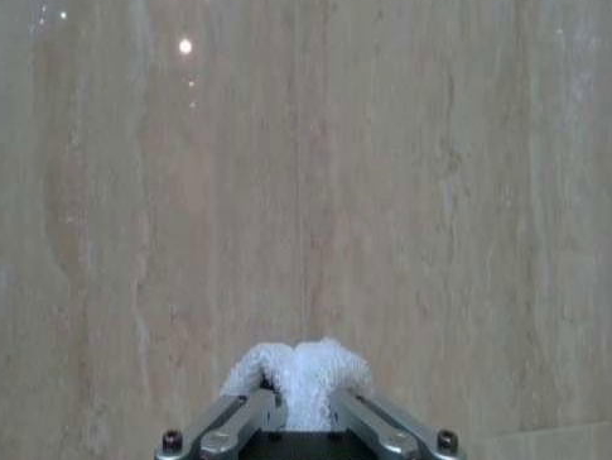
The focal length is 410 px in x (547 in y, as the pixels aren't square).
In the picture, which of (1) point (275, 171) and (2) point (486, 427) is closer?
(1) point (275, 171)

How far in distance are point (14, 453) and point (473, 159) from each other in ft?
1.171

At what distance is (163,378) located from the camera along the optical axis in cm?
26.9

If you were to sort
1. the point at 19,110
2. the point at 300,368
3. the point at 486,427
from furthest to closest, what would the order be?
the point at 486,427 > the point at 19,110 > the point at 300,368

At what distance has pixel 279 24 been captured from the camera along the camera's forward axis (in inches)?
11.38

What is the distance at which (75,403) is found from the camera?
0.256 metres

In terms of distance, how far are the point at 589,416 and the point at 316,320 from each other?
238 millimetres

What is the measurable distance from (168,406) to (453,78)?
0.894 feet

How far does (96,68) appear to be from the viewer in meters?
0.261

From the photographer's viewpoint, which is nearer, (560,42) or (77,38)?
(77,38)

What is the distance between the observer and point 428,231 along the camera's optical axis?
314 millimetres

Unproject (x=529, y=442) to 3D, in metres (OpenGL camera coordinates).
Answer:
(0.176, -0.127, -0.334)

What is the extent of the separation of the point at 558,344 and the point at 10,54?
427 mm

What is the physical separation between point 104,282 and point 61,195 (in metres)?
0.050

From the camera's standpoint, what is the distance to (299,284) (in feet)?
0.955

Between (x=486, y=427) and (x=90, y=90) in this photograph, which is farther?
(x=486, y=427)

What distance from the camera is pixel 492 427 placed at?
327mm

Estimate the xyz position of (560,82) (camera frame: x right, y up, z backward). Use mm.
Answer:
(199, 86, -341)

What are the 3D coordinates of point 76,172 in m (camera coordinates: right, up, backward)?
(-0.150, 0.028, -0.257)

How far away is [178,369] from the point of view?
0.891 ft

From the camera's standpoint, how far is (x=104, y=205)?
261 millimetres

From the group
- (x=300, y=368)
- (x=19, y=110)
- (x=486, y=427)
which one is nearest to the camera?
(x=300, y=368)

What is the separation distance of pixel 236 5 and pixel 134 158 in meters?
0.105
